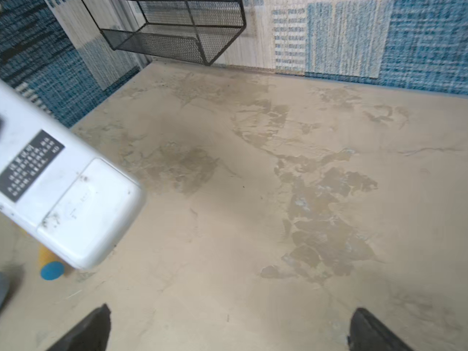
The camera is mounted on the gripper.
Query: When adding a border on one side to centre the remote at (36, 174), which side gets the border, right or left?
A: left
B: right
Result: A
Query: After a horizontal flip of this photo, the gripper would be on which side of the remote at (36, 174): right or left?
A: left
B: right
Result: A
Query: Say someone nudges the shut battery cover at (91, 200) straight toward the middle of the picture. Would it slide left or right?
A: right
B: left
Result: A
